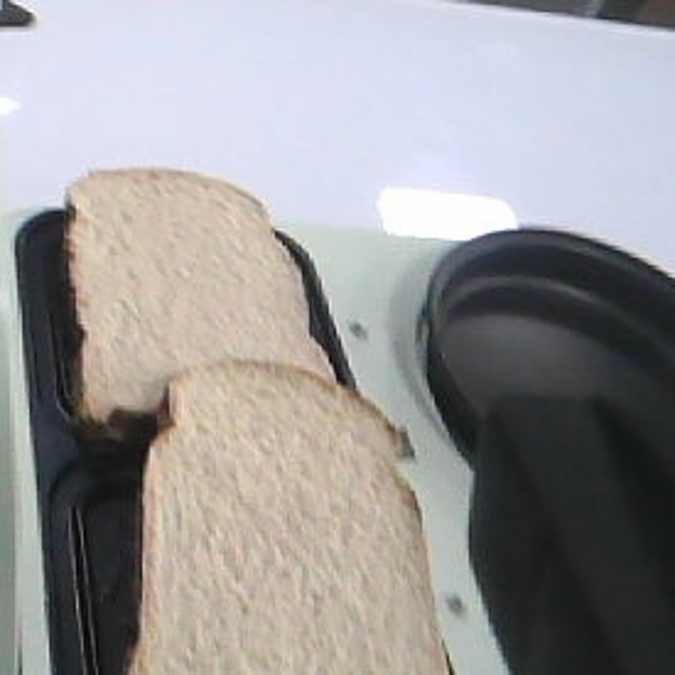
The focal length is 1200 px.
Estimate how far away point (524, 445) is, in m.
0.10
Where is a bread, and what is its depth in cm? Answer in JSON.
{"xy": [288, 646], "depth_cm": 38.8}
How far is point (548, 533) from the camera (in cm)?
9.0
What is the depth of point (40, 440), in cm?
44.2
